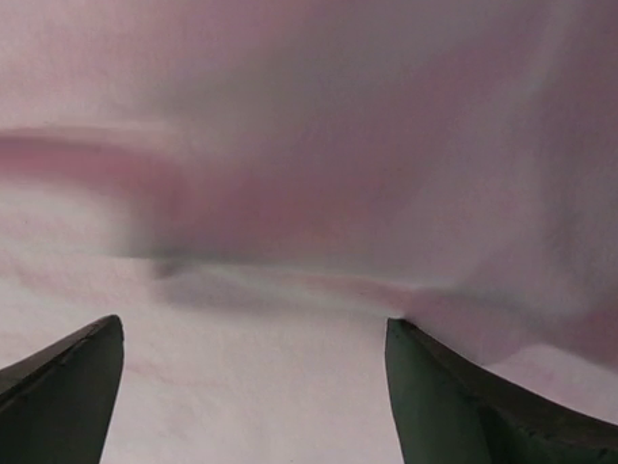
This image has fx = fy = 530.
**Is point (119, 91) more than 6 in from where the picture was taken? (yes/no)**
no

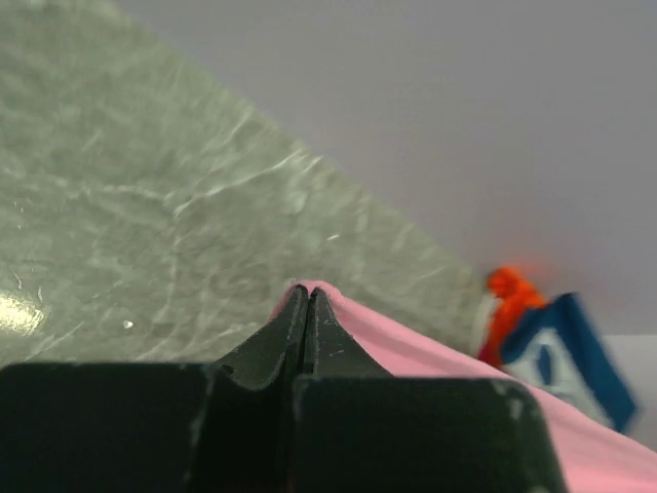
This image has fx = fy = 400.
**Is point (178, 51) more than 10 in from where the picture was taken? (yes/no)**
yes

